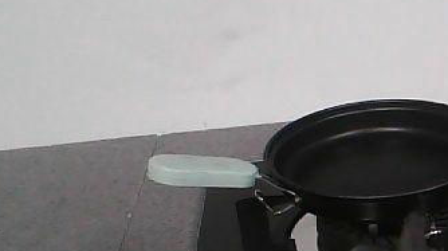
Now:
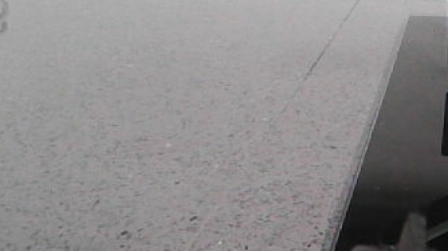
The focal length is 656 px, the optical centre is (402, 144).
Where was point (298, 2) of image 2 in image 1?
[91, 157]
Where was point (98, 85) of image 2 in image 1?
out of view
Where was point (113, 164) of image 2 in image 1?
out of view
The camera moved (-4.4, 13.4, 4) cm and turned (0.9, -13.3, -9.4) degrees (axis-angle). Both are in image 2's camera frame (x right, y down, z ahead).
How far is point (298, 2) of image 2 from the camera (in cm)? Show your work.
Same point in image 1: (91, 157)
Lens distortion: small
With the camera's turn undone = (91, 157) rotated by (-0.9, 13.3, 9.4) degrees = (262, 131)
Disparity in y = 131 - 2 = 129 px
Pixels from centre = 131 - 144 = -13 px
Depth = (focal length × move down - pixels from centre × move ahead) / disparity = (656 × 13.4 - (-13) × 4) / 129 = (8790.4 - (-52)) / 129 = 8842.4 / 129 = 68.5 cm
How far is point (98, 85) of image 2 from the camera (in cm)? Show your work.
Same point in image 1: out of view, so can't triangulate
Depth ≈ 44.2 cm
